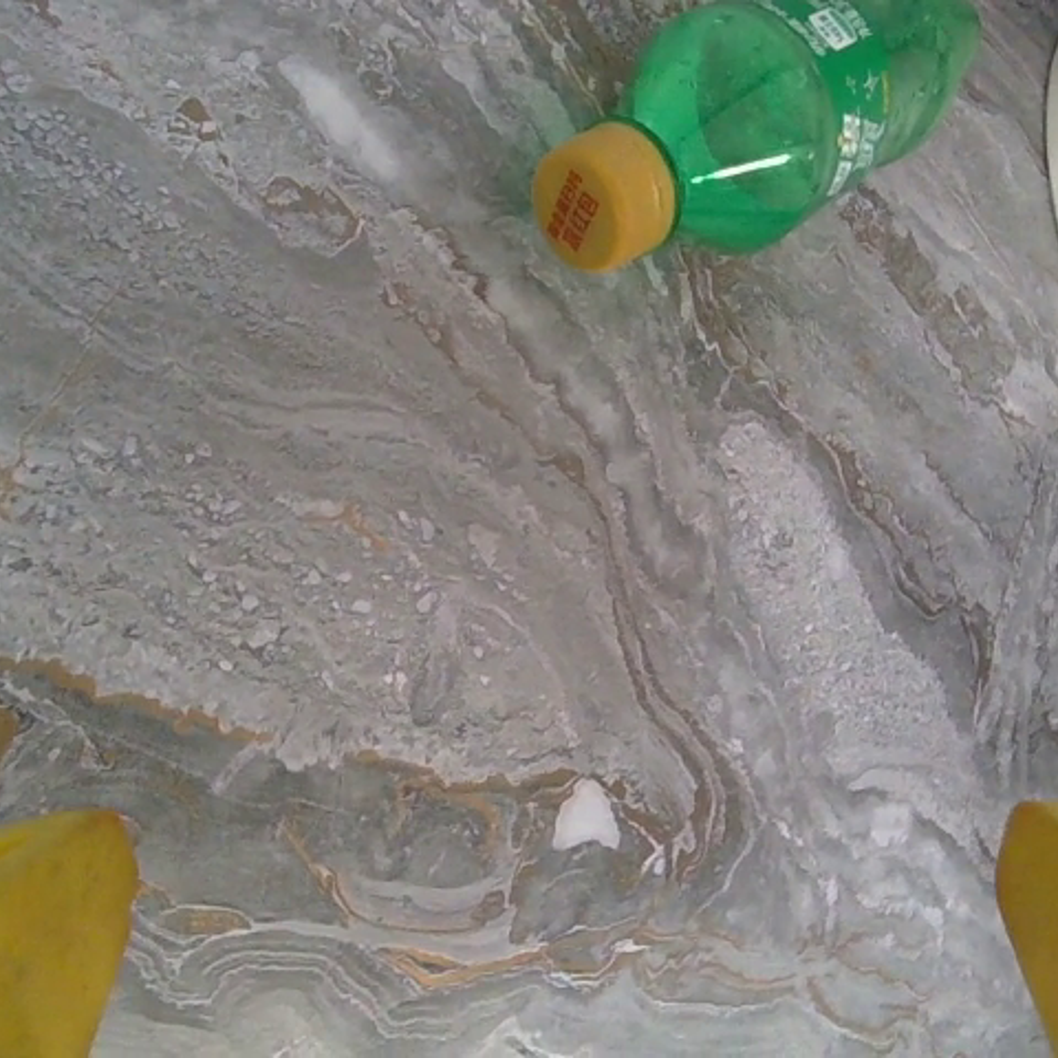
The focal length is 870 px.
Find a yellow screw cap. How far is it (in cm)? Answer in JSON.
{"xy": [605, 186], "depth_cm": 18.6}
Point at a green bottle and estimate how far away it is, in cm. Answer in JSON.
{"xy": [761, 109], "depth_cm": 20.1}
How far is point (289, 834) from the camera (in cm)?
17.7
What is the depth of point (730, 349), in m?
0.267
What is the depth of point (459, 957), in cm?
19.7
